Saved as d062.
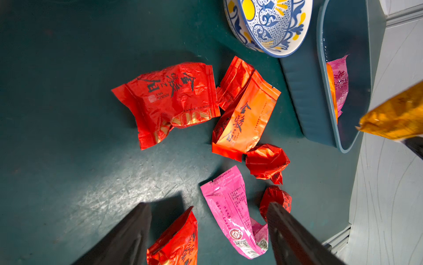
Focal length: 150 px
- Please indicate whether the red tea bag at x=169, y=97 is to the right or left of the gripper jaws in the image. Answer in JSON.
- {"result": "left"}
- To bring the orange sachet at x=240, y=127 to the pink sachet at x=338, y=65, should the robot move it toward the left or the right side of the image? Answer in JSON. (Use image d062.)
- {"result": "right"}
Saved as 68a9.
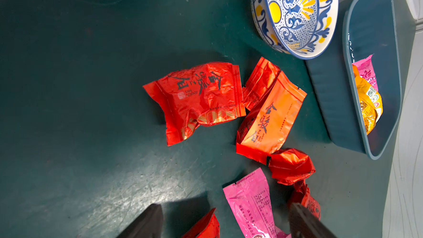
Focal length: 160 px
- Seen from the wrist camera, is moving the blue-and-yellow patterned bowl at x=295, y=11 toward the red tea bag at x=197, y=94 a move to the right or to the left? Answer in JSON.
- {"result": "left"}
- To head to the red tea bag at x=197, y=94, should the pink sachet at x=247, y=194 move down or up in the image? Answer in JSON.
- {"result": "up"}
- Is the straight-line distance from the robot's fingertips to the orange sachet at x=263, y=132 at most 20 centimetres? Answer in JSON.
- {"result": true}
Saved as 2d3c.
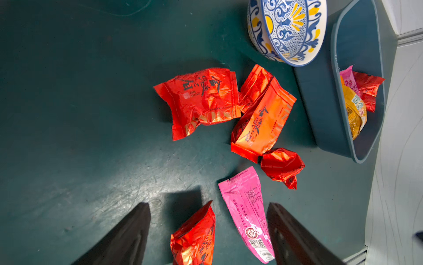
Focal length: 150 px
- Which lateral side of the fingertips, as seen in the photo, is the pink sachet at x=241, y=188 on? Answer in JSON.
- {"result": "right"}
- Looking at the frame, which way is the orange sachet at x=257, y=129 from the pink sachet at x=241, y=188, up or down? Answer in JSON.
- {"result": "up"}
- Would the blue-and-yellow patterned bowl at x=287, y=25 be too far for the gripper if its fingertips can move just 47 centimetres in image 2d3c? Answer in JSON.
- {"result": false}
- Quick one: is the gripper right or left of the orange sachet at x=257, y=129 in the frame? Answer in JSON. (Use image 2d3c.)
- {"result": "left"}
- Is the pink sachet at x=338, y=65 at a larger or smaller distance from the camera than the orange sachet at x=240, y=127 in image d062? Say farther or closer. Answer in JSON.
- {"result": "farther"}
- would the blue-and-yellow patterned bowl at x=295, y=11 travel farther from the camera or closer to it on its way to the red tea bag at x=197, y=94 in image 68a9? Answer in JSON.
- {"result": "closer"}
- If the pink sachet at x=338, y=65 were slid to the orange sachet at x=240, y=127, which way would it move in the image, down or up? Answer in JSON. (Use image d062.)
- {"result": "down"}
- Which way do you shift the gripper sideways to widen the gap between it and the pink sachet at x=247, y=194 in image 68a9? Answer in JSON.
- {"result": "left"}
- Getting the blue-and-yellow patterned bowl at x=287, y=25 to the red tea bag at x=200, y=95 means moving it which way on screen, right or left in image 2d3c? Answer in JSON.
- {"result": "left"}
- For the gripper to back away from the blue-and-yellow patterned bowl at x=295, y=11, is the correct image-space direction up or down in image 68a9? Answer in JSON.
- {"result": "down"}
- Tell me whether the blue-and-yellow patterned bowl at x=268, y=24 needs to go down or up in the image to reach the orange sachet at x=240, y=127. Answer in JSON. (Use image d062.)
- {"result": "down"}
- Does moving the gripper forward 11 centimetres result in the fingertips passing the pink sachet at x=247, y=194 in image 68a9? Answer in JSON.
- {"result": true}
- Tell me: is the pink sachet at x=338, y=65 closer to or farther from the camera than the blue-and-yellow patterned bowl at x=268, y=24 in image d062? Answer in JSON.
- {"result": "farther"}
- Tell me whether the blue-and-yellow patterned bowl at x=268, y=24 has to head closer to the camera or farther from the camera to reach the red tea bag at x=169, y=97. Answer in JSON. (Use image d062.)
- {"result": "closer"}
